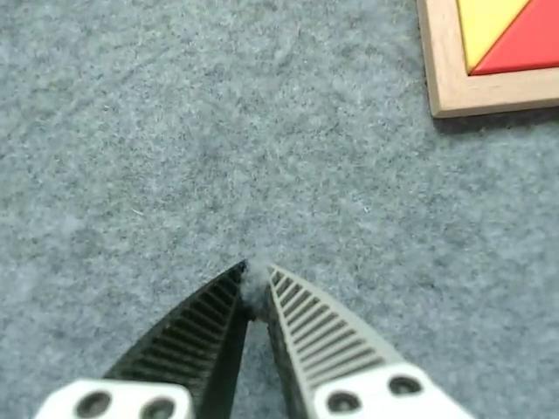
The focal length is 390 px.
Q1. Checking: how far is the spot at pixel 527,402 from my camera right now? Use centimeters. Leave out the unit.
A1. 12

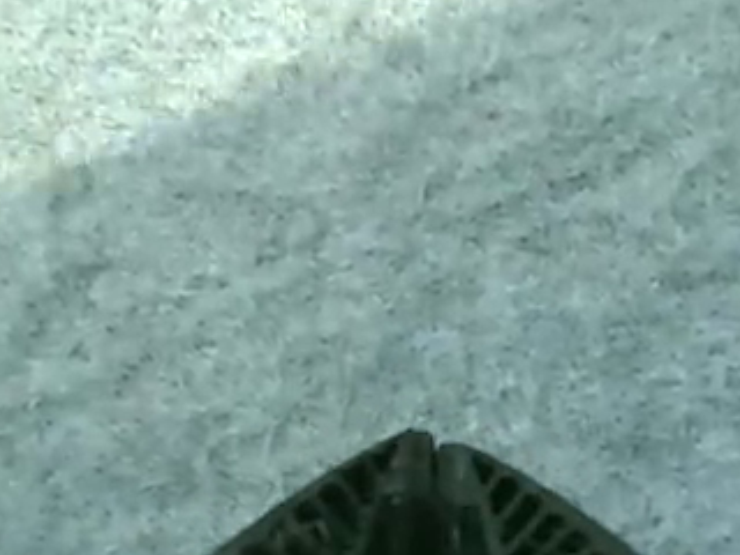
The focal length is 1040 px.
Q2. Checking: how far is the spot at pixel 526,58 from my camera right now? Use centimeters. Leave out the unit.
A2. 17

